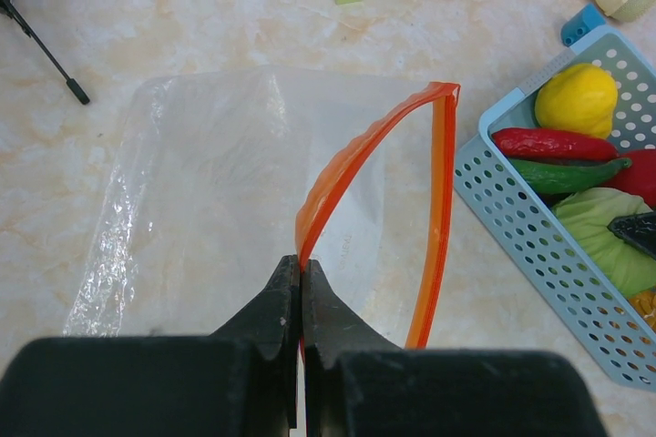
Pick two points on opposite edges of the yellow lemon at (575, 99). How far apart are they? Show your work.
Physical size ≈ 6.9 cm
Opposite edges: (570, 131), (583, 63)
Size in pixels = √((583 − 570)² + (131 − 63)²) = 69 px
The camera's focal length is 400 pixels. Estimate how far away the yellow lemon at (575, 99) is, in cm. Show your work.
Depth = focal length × physical size ÷ size in pixels = 400 × 6.9 ÷ 69 = 40.0 cm
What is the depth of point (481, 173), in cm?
34.5
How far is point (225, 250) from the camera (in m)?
0.338
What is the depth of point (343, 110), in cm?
39.6
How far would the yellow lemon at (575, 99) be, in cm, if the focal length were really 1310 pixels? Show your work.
Depth = focal length × physical size ÷ size in pixels = 1310 × 6.9 ÷ 69 = 131.0 cm
